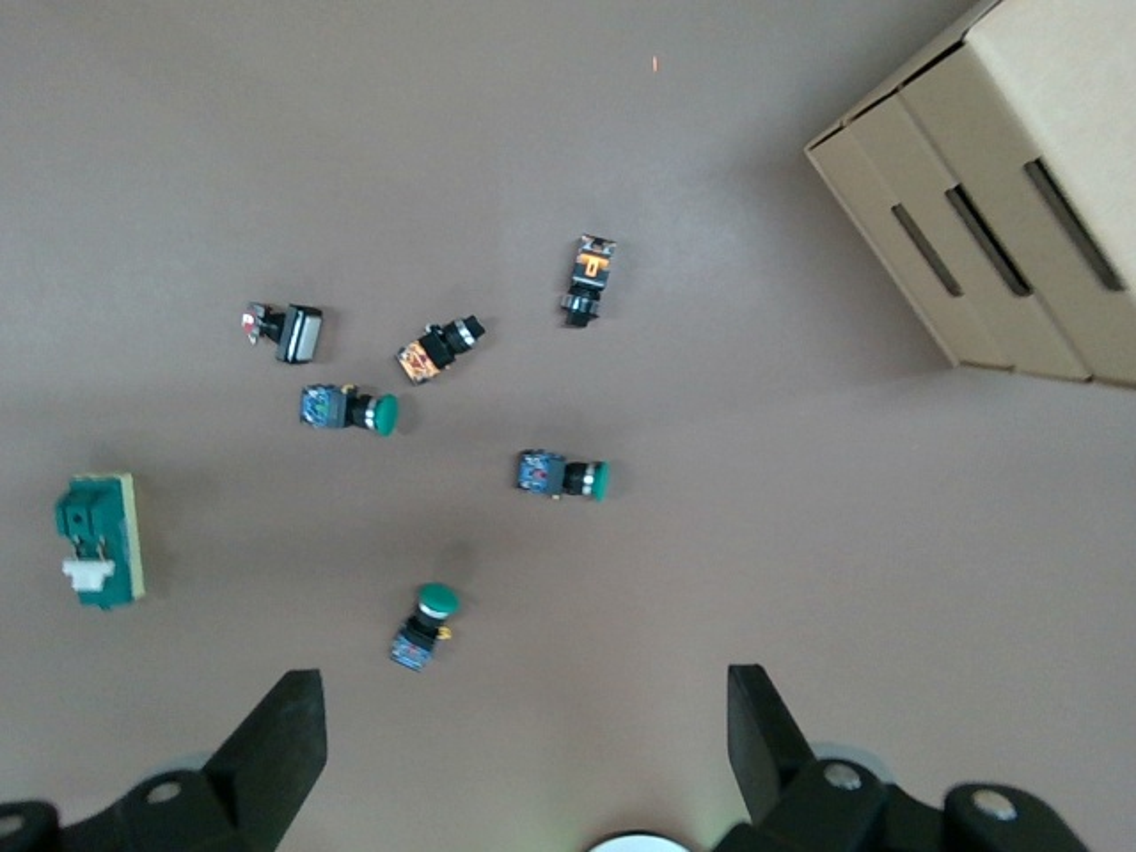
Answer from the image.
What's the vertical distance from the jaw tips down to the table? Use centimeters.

47.2

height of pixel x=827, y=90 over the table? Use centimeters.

0.0

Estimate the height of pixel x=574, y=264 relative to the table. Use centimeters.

2.5

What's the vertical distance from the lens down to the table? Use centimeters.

62.3

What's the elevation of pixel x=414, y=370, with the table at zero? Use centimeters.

2.6

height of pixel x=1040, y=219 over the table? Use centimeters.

22.0

